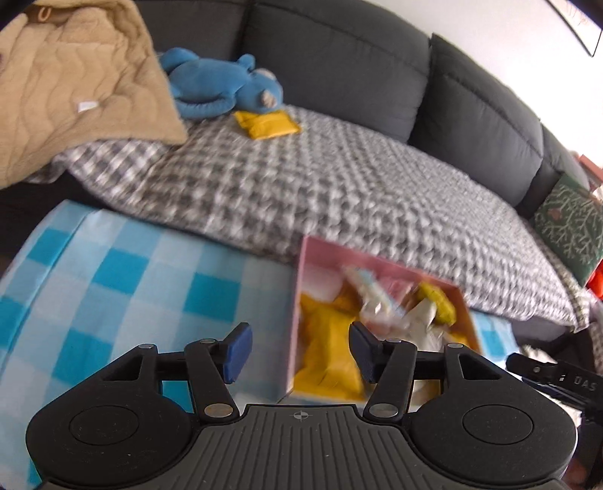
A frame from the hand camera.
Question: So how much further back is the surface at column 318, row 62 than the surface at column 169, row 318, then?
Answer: about 36.4 cm

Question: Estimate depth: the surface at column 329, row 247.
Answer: about 34.5 cm

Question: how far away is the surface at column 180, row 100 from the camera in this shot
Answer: about 47.6 cm

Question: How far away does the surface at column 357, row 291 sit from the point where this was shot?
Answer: about 30.4 cm

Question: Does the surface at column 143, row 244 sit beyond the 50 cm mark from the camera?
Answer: no

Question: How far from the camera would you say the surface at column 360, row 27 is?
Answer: about 59.4 cm

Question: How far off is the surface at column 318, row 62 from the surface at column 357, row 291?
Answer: about 65.0 cm

